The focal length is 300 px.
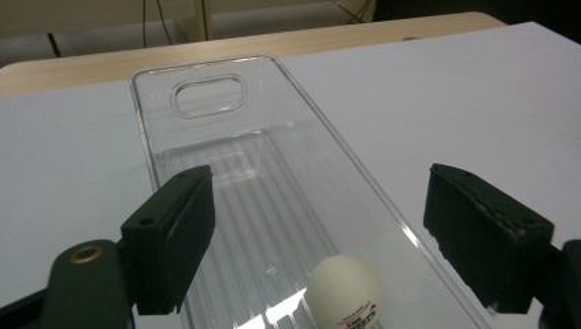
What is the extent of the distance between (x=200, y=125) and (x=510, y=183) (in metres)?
0.274

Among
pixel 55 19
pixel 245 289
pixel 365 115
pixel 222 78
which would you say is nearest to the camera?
pixel 245 289

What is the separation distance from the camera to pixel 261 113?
0.840 feet

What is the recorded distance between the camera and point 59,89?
11.03 inches

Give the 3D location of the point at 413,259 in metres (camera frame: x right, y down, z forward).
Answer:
(0.059, 0.046, 0.143)

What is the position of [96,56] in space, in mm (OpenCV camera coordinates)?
(-235, -131, 358)

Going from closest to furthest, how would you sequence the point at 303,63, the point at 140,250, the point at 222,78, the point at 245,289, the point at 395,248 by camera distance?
the point at 140,250, the point at 395,248, the point at 245,289, the point at 222,78, the point at 303,63

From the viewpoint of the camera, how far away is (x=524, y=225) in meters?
0.066

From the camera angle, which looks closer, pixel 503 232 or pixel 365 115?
pixel 503 232

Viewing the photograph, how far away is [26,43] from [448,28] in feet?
5.986

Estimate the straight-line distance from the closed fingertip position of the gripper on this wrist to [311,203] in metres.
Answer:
0.114

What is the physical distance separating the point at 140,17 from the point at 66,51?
47.6cm

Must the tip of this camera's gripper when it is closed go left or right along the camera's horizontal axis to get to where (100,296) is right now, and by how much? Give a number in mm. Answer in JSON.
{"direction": "left", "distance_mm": 42}

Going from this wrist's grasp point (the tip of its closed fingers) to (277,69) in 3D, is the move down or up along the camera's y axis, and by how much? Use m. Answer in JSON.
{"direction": "up", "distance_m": 0.076}

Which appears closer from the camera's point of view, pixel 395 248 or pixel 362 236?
pixel 395 248

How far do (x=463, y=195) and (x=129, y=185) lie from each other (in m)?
0.218

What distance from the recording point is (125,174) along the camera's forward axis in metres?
0.226

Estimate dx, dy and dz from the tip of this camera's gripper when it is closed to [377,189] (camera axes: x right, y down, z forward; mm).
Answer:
(34, 5, 36)

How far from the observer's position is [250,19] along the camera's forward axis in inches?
69.21

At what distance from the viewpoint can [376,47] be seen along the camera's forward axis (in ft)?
1.322

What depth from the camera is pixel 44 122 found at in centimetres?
25.2

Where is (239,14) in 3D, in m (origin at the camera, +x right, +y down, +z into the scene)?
(-0.311, -0.905, 1.783)

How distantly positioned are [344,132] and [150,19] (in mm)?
1286

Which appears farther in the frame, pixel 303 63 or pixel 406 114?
pixel 303 63

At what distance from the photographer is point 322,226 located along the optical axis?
8.40 inches

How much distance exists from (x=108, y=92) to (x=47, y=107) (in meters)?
0.051

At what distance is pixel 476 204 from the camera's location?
7.8 cm
